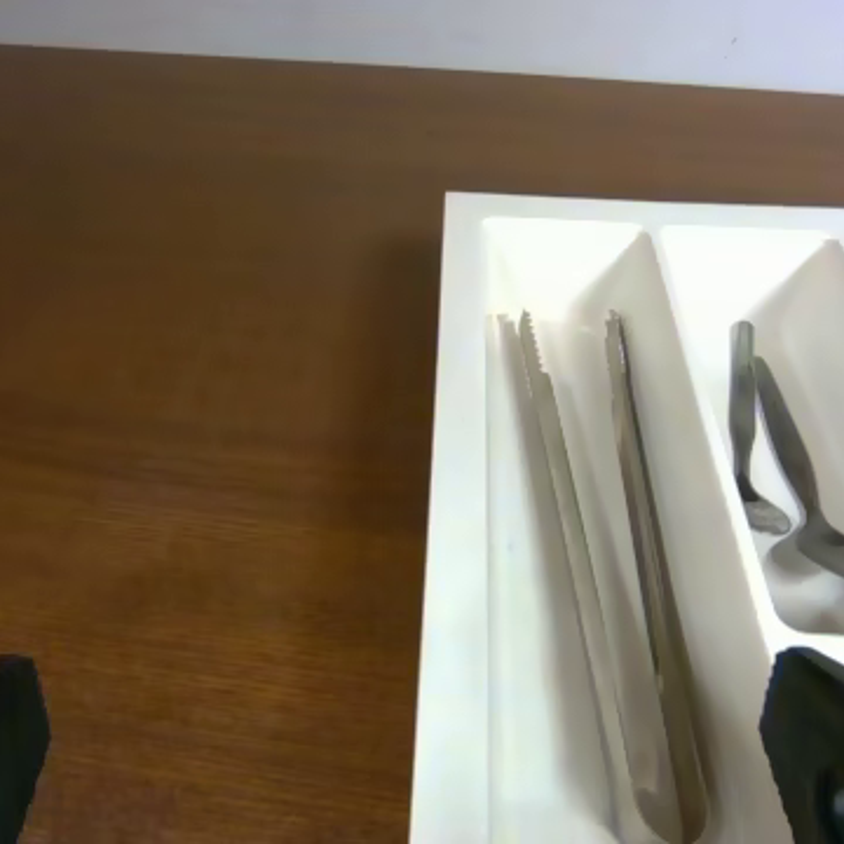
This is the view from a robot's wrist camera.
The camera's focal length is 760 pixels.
Approach-axis distance from fingertips to the thin metal utensil @ [666, 636], please. Answer in cm. A rough figure will do.
12 centimetres
The gripper needs to line up with the thin metal utensil @ [666, 636]; what side-to-side move does that take? Answer in cm. A rough figure will do.
8 centimetres right
